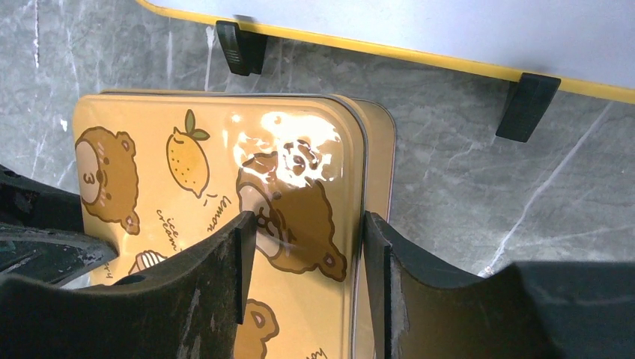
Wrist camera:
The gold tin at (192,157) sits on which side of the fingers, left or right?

left

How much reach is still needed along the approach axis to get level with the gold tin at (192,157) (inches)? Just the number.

1.1

